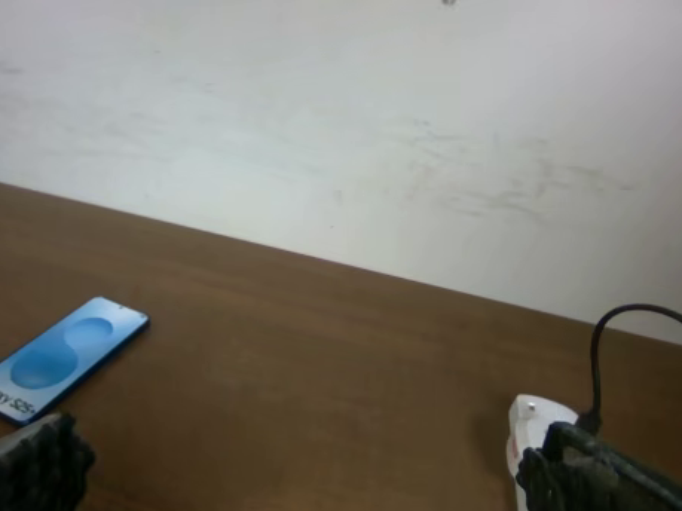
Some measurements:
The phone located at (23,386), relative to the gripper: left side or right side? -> left
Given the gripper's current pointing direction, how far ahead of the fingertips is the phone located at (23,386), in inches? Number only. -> 10.2
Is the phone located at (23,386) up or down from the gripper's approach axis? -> down
